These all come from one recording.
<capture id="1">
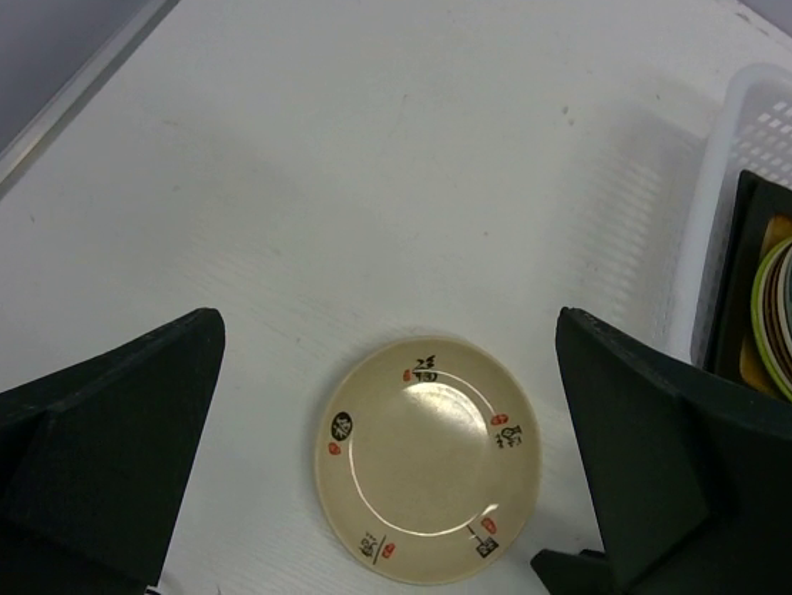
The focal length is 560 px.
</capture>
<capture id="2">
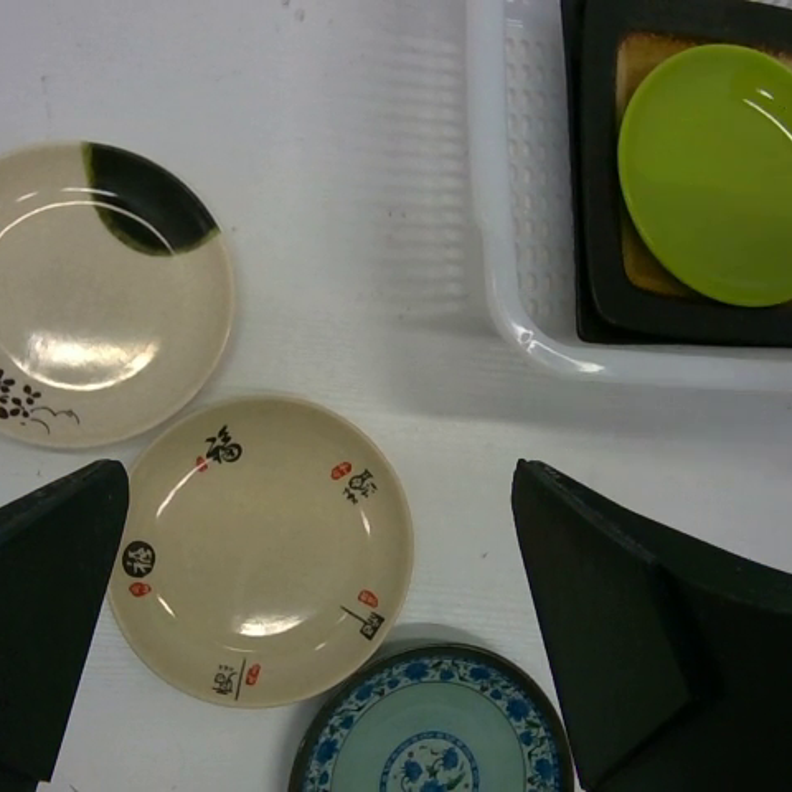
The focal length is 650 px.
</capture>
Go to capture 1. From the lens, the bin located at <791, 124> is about 41.2 cm away.
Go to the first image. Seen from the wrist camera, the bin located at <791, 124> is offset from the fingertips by 29.2 cm right.
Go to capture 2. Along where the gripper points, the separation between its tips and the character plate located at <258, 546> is 6.7 cm.
